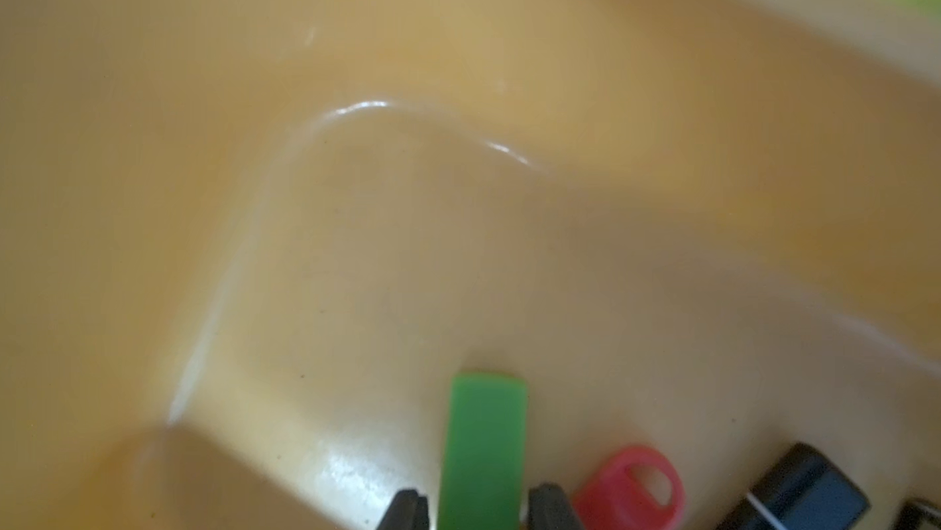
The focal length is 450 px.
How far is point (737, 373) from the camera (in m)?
0.106
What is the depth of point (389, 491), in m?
0.114
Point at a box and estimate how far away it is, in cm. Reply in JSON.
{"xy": [53, 75], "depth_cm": 7.5}
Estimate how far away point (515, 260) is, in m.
0.112
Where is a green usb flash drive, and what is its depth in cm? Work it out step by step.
Pixel: (479, 488)
Opposite edges: (437, 515), (519, 523)
Size in the image = sqrt((519 - 437)^2 + (523 - 515)^2) = 82 px
Physical size ≈ 1.7 cm
Distance = focal length * physical size / size in the image = 450 * 1.7 / 82 = 9.3 cm
